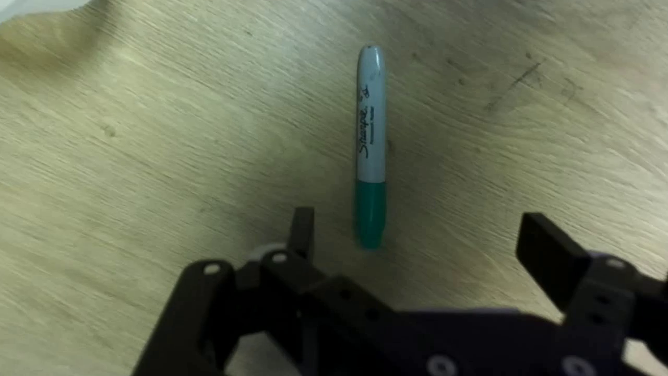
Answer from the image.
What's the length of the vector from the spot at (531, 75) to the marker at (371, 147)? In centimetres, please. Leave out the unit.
12.0
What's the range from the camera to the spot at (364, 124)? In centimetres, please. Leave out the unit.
25.4
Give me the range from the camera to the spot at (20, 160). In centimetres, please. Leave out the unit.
25.2
